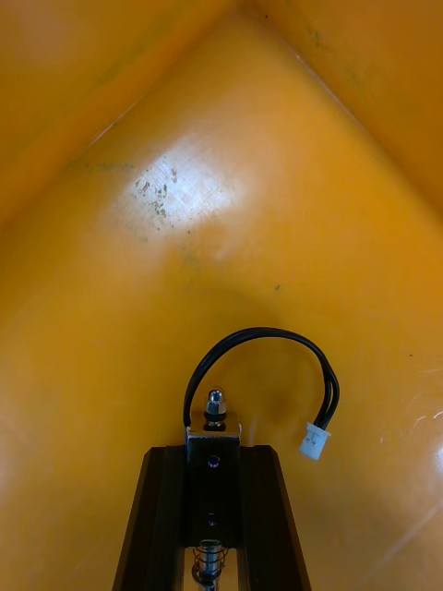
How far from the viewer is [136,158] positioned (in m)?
0.10

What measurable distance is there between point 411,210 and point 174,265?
0.240ft

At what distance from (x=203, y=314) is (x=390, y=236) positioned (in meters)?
0.06

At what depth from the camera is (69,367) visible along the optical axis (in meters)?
0.10

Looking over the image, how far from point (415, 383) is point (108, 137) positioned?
11.7 centimetres

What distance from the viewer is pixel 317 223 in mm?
107

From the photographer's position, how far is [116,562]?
0.347 ft

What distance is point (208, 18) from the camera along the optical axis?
0.333ft

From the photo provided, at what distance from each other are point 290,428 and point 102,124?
104 millimetres

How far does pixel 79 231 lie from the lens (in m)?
0.10

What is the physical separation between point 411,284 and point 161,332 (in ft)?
0.25

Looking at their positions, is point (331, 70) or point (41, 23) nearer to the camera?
point (41, 23)

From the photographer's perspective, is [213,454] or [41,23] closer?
[41,23]

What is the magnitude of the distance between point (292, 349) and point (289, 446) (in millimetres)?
29

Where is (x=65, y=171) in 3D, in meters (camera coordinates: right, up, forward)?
(-0.043, 0.033, 0.104)

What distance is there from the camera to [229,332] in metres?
0.11

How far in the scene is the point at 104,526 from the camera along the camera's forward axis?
105 millimetres

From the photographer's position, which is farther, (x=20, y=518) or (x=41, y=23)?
(x=20, y=518)

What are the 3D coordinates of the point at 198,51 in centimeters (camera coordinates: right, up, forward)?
(-0.4, 6.9, 10.6)

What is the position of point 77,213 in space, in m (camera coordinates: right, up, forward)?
(-0.039, 0.021, 0.104)

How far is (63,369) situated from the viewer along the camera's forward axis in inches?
4.11
